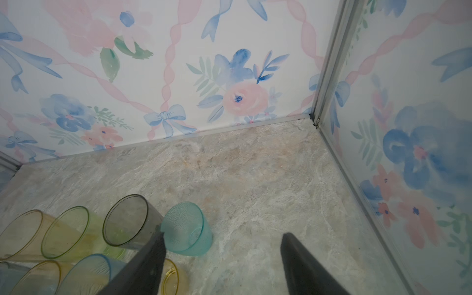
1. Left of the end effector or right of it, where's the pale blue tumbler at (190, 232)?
It's left for the pale blue tumbler at (190, 232).
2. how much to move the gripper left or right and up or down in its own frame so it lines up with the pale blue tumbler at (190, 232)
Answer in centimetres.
It's 6.4 cm left and 17.2 cm down in the gripper's frame.
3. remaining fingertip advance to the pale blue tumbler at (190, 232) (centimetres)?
Still 13.9 cm.
